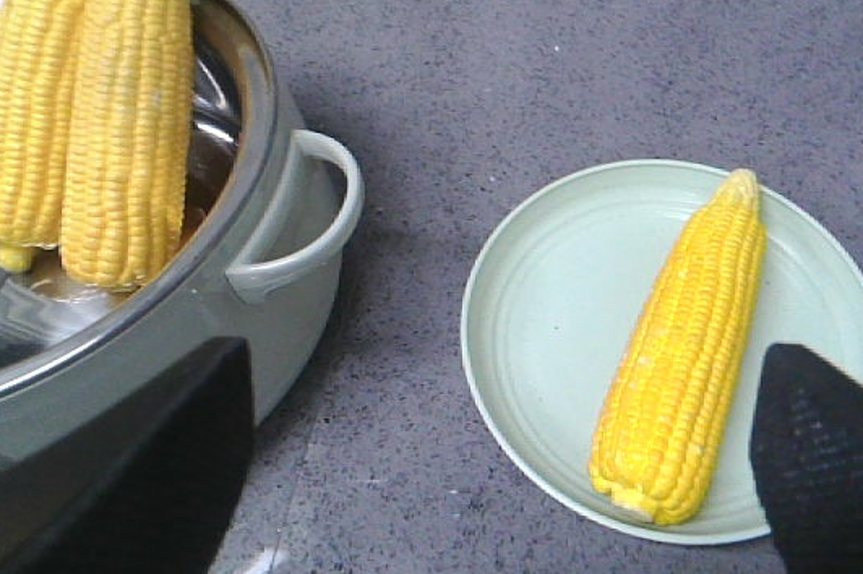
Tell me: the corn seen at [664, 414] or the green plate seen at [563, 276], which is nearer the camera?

the corn

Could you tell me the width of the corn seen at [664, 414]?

4.6cm

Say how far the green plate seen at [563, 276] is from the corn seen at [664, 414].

10.4cm

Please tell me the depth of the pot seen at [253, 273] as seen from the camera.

29.2cm

